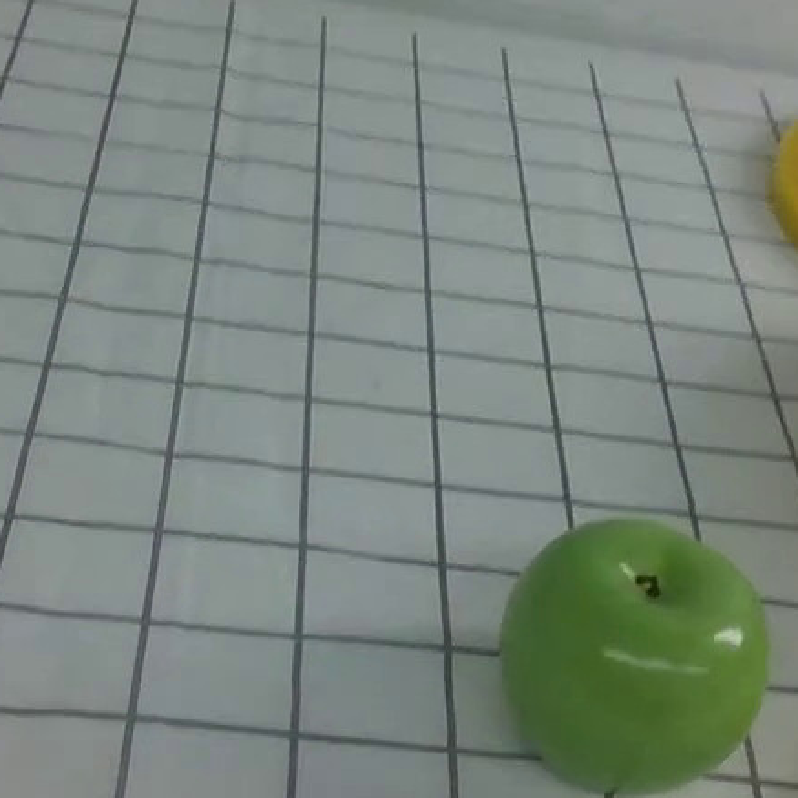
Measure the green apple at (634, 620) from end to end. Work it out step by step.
True size ≈ 7.8 cm
Opposite edges: (634, 519), (634, 791)
Size in the image = 791 - 519 = 272 px
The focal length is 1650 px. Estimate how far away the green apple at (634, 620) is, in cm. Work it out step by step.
Distance from the camera = focal length · true size / size in the image = 1650 · 7.8 / 272 = 47.3 cm
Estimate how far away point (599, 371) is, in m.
0.66
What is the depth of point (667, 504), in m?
0.60
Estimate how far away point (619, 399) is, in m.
0.65
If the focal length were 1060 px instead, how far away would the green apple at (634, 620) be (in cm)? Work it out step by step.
Distance from the camera = focal length · true size / size in the image = 1060 · 7.8 / 272 = 30.4 cm
